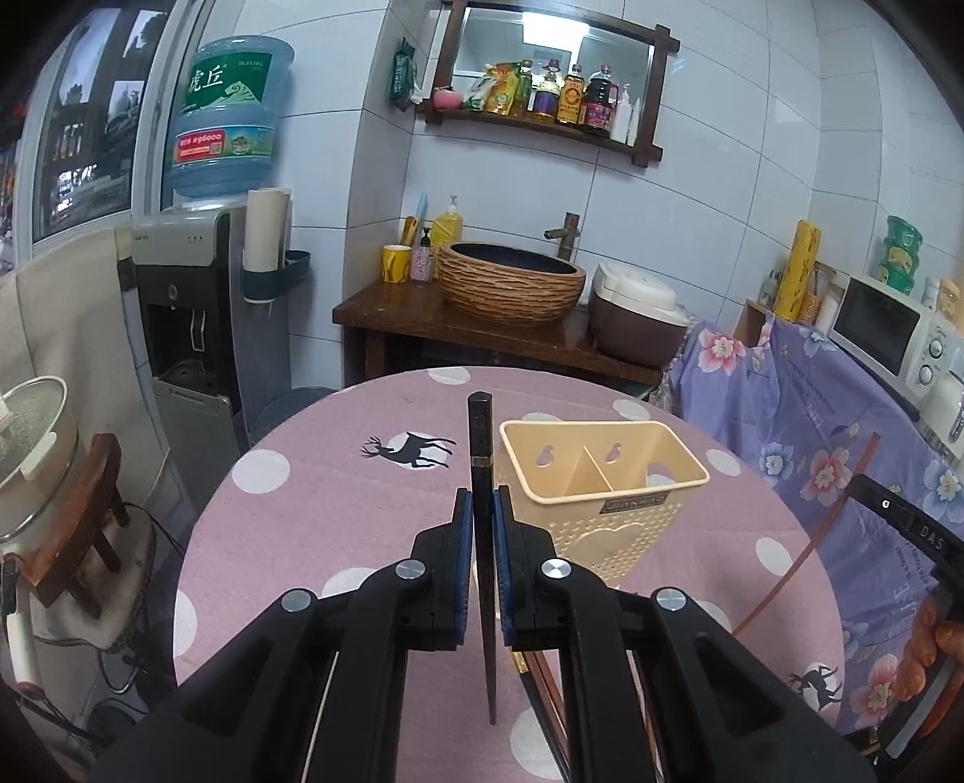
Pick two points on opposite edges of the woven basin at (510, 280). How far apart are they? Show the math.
True span ≈ 35.4 cm
Edge pixels: (436, 272), (578, 300)
Span in pixels = √((578 - 436)² + (300 - 272)²) = 145 px
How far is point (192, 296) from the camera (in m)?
0.574
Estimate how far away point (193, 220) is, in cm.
48.5
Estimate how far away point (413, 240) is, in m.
1.085
